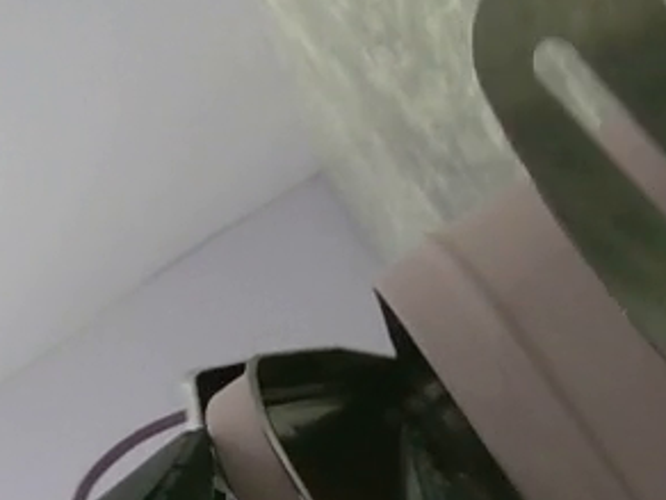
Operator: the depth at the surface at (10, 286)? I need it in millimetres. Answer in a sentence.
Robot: Measured from the camera, the surface at (10, 286) is 741 millimetres away.
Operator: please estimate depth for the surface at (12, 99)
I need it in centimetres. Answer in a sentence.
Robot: From the viewpoint of this photo, the surface at (12, 99) is 51.3 centimetres away.
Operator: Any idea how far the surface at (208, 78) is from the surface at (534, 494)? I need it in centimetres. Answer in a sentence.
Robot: The surface at (208, 78) and the surface at (534, 494) are 54.3 centimetres apart.
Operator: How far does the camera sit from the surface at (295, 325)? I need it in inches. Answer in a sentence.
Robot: In this image, the depth of the surface at (295, 325) is roughly 36.3 inches.
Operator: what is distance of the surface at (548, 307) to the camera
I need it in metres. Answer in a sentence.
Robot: In camera coordinates, the surface at (548, 307) has a depth of 0.129 metres.
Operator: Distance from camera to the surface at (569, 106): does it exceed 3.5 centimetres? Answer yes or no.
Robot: yes
